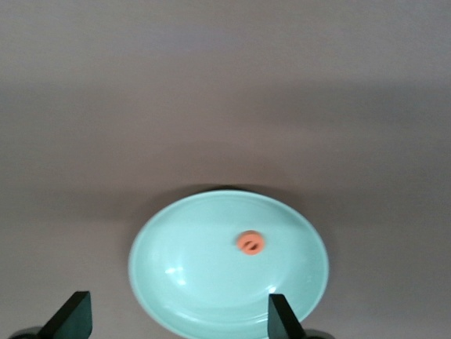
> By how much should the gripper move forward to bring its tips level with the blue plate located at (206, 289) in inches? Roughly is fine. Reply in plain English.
Approximately 7 inches.
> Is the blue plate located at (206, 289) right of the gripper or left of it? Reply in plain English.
right
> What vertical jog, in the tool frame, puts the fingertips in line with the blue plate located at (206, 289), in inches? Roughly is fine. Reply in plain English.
Shift 3 inches down.
